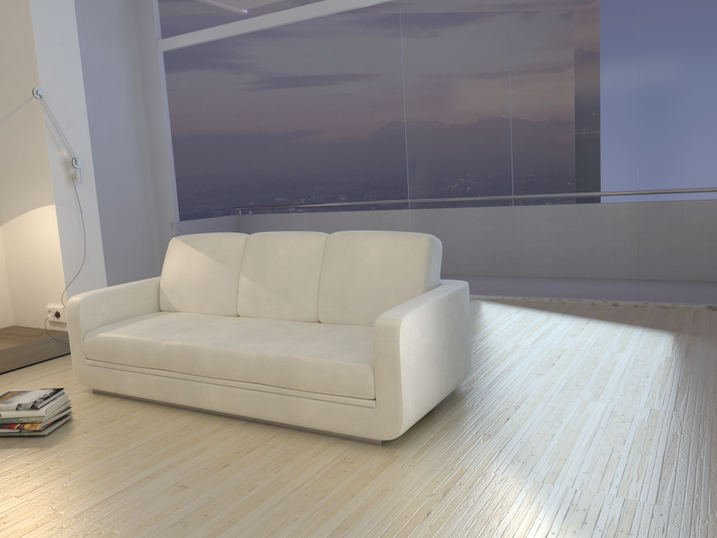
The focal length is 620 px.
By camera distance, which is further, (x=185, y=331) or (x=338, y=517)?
(x=185, y=331)

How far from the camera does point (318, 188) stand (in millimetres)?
11042

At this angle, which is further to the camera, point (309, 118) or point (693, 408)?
point (309, 118)

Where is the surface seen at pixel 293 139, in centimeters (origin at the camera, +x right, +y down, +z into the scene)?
(-114, -226, 1086)

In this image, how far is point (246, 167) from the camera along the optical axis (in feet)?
35.4

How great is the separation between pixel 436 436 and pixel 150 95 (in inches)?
238

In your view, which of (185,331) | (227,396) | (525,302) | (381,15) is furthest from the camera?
(381,15)

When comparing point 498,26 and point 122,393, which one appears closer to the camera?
point 122,393

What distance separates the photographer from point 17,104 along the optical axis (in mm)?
4439

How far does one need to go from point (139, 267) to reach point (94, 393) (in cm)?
402

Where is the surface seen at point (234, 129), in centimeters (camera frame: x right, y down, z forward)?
(-214, -240, 1067)

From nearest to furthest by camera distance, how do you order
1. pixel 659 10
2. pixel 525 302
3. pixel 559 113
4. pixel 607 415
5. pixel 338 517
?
pixel 338 517 < pixel 607 415 < pixel 659 10 < pixel 559 113 < pixel 525 302

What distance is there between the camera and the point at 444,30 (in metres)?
5.46

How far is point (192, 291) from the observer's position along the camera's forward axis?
3.82 metres

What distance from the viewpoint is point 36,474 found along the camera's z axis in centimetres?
257

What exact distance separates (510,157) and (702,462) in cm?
344

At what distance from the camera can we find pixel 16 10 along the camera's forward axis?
14.1 ft

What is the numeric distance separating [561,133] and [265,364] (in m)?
3.42

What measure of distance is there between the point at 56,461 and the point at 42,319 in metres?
2.32

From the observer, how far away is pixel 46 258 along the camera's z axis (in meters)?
4.54

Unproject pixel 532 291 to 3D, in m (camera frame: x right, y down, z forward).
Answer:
(1.51, 0.19, 5.41)

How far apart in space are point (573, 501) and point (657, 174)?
3446 mm

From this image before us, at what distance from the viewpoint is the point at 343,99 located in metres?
10.9
